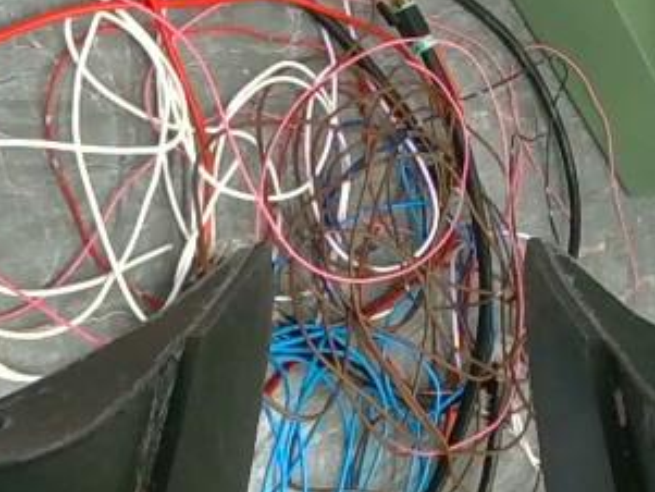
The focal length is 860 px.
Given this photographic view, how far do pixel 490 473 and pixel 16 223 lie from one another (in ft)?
0.809

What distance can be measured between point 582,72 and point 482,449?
0.223m

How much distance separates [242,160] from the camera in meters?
0.329

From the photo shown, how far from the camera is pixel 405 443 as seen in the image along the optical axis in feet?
1.243

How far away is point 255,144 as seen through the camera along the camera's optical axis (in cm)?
33.2

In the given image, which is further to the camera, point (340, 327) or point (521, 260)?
point (521, 260)

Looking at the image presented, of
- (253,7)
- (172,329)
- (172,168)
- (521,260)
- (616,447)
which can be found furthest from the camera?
(521,260)

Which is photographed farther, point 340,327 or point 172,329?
point 340,327

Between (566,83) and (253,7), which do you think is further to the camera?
(566,83)

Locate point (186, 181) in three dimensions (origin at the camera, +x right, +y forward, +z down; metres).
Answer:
(-0.051, 0.314, -0.024)

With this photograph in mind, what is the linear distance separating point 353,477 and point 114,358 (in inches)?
11.07

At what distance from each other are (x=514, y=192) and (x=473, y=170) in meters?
0.066

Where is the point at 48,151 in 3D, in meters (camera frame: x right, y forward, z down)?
(-0.090, 0.283, -0.031)

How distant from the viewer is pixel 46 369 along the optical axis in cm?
28.1

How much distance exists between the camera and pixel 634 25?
567 mm

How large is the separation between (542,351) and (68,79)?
21.4 cm

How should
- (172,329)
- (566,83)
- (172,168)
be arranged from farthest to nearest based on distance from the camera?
1. (566,83)
2. (172,168)
3. (172,329)

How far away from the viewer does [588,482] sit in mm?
97

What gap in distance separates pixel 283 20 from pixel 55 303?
0.147m

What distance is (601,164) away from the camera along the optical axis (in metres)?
0.525

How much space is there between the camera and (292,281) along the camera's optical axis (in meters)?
0.334

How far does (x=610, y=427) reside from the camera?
85 millimetres

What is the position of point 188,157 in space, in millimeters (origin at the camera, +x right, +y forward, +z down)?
(-50, 314, -33)
